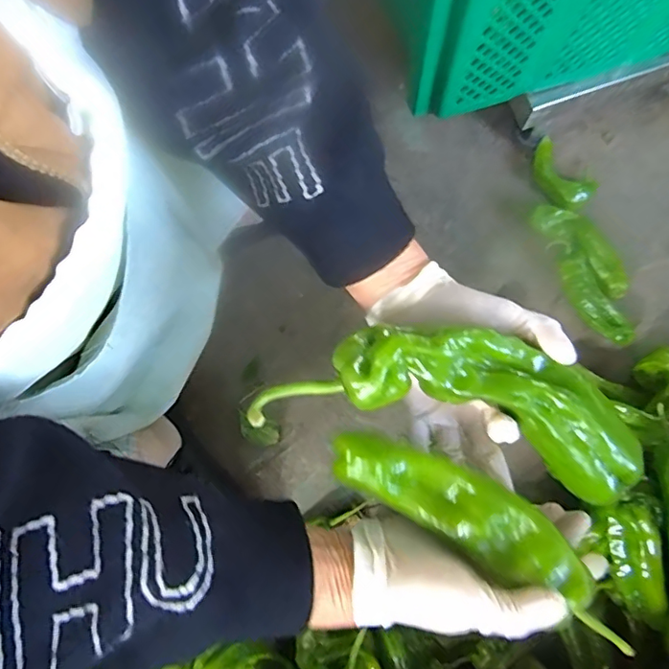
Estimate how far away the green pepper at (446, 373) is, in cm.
33.2
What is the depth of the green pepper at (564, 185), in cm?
74.3
